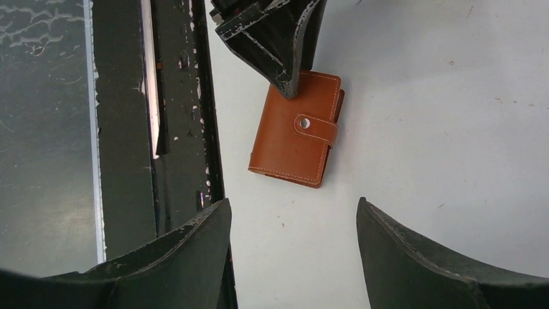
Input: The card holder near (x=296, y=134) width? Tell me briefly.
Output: The card holder near (x=296, y=134) is roughly 2.9in across.
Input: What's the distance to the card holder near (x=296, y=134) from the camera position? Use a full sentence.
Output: The photo places the card holder near (x=296, y=134) at a depth of 11.4in.
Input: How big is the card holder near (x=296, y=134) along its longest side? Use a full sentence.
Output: Measured end to end, the card holder near (x=296, y=134) is approximately 4.2in.
